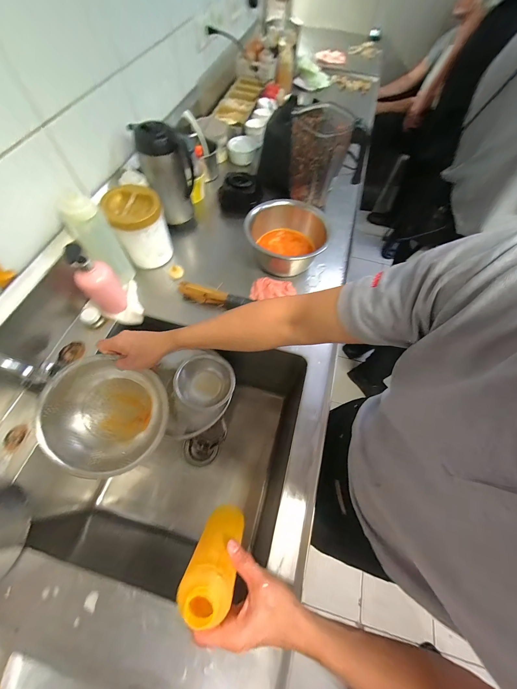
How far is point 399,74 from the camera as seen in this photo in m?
1.672

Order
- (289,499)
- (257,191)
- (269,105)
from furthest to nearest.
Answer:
1. (269,105)
2. (257,191)
3. (289,499)

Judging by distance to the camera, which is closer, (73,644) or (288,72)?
(73,644)

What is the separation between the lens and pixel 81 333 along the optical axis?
2.078 ft

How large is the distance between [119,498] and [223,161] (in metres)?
1.242

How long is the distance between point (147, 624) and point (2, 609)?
230mm

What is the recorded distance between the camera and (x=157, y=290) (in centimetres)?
78.9

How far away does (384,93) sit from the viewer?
1.749 meters

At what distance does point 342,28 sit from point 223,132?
4.503 ft

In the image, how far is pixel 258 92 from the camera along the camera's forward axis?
1139 millimetres

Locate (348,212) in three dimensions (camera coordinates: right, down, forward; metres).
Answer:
(0.311, -0.458, 0.875)

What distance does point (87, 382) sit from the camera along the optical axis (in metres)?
0.518

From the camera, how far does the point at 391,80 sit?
166.9 cm

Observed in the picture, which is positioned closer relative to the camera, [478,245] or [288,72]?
[478,245]

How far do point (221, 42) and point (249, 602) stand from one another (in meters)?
1.610

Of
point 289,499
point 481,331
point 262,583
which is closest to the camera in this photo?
point 481,331

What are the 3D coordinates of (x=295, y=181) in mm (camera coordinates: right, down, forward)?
(115, -509, 790)

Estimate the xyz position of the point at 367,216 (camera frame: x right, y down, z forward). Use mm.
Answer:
(933, -1097, 2158)

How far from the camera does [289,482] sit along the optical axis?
0.531 meters

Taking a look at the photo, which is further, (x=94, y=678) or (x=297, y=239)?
(x=297, y=239)

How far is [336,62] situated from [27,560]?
7.705ft

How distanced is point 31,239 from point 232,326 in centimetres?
46.8

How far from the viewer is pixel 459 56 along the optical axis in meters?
1.395
